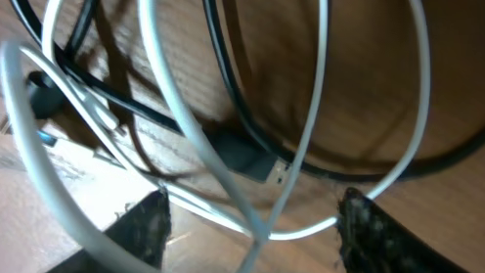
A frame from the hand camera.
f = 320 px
The black plug located at (47, 98) - right of the hand or not?
No.
how far ahead along the gripper direction is the black plug located at (47, 98)
Use a full sentence.
The forward distance from the fingertips along the tool axis to the black plug located at (47, 98) is 0.040 m.
What vertical offset, in the gripper frame, lies between the black plug located at (47, 98) and the gripper's approach axis? Use a full sentence.
In the gripper's frame, the black plug located at (47, 98)'s up/down displacement from the approach line is 0.023 m up.
